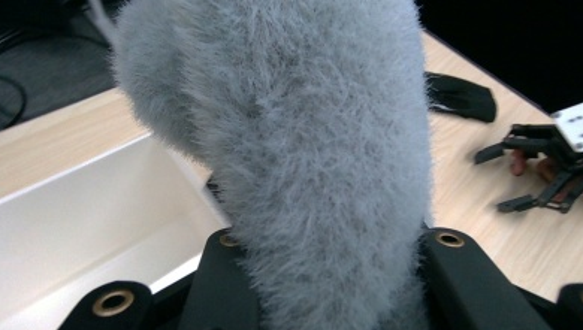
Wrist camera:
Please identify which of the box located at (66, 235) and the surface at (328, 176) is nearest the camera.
the surface at (328, 176)

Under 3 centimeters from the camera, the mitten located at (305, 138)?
no

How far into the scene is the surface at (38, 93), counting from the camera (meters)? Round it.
1.25 meters

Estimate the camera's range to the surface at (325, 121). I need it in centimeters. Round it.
6 centimeters

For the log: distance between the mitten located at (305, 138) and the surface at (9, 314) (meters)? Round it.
0.37 meters

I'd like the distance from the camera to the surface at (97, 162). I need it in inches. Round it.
9 inches

